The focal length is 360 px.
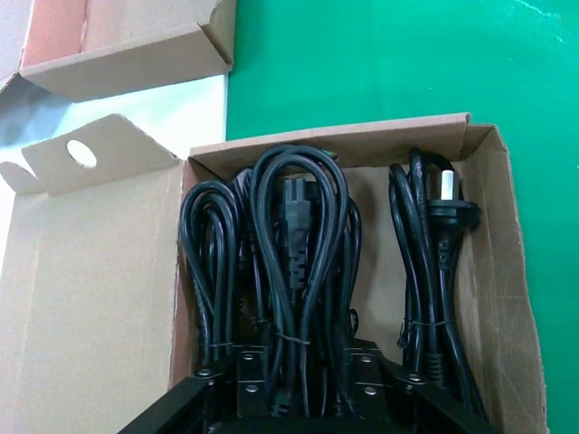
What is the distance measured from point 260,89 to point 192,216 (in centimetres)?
12.2

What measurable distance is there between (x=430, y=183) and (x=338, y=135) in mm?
67

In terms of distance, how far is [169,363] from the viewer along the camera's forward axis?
21.7cm

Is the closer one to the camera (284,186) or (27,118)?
(284,186)

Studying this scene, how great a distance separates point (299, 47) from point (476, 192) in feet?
0.563

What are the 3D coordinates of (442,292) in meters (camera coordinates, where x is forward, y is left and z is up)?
(0.199, -0.088, -0.044)

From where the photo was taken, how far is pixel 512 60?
238 mm

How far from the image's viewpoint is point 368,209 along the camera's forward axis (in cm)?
24.2

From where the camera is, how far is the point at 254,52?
28.8 centimetres

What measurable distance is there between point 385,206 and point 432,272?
5.9 cm

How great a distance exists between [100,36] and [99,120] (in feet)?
0.512

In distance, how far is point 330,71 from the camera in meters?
0.271

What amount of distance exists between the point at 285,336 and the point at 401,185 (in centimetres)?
10.5

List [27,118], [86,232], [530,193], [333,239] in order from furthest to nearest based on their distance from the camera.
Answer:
[27,118] > [86,232] > [530,193] > [333,239]

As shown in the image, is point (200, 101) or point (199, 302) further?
point (200, 101)

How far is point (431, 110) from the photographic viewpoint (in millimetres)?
246

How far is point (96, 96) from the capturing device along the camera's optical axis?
31.5cm

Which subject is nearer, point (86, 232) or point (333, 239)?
point (333, 239)

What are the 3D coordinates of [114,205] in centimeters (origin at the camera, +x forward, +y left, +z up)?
(26.4, 12.9, 0.7)

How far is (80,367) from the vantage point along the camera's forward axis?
0.247 m

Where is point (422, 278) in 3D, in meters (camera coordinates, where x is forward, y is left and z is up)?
(0.198, -0.076, -0.035)

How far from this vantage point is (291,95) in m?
0.275

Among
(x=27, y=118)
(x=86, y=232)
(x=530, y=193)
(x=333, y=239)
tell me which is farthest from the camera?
(x=27, y=118)
